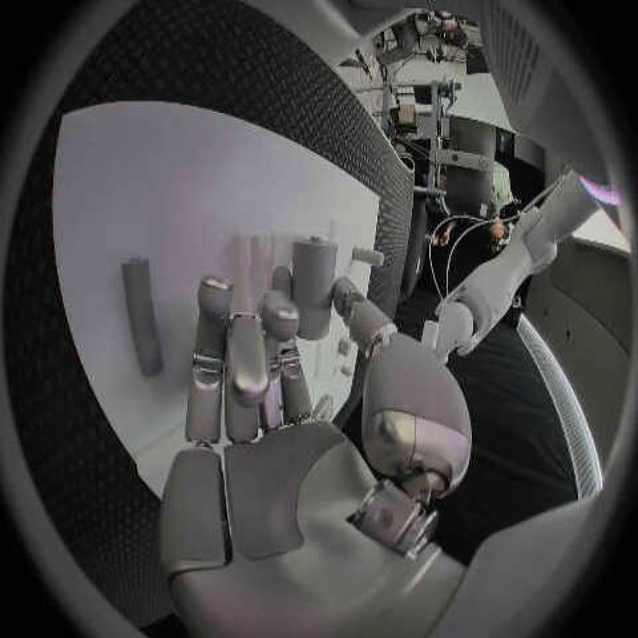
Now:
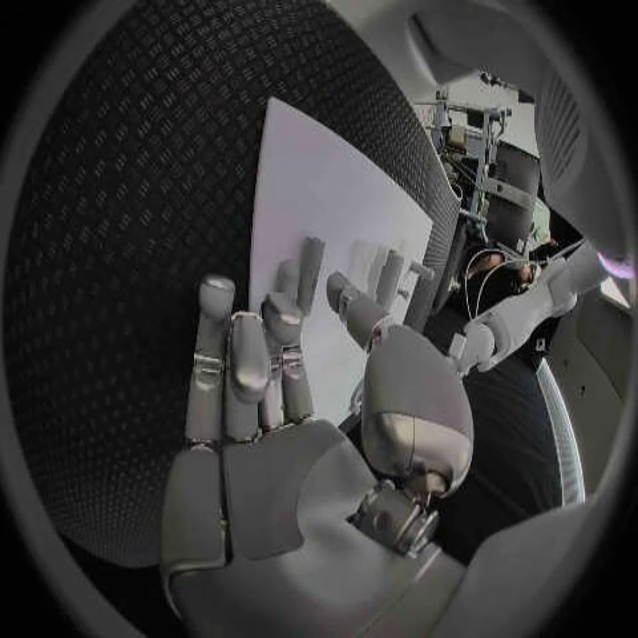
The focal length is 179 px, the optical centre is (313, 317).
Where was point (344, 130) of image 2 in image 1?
[187, 93]
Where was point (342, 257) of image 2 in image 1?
[217, 269]
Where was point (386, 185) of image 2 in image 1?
[284, 151]
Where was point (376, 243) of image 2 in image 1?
[283, 235]
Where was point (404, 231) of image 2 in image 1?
[334, 212]
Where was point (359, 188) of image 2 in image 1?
[227, 162]
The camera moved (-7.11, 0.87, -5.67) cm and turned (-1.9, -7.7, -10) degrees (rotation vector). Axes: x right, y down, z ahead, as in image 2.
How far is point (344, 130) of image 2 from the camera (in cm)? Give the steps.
Match in image 1: (187, 93)
Lens distortion: too large to triangulate
Estimated depth ≈ 11.6 cm
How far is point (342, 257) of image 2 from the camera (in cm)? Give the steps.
Match in image 1: (217, 269)
Lens distortion: too large to triangulate
Estimated depth ≈ 16.9 cm
